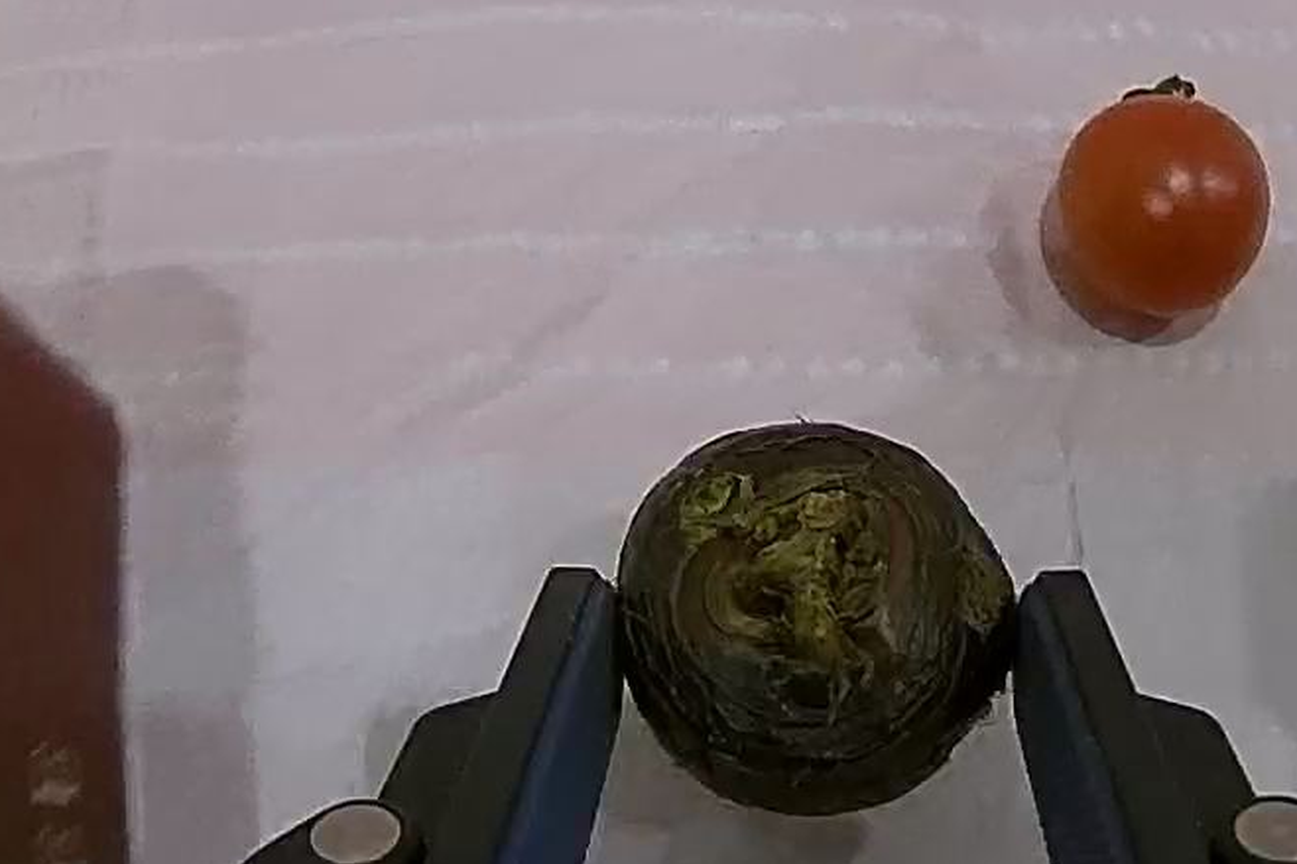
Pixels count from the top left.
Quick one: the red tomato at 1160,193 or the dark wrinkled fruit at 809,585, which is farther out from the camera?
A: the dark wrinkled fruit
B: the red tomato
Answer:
B
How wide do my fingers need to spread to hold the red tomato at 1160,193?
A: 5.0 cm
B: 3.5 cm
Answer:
B
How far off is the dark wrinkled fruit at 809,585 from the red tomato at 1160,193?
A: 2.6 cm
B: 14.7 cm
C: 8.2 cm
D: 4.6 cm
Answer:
C
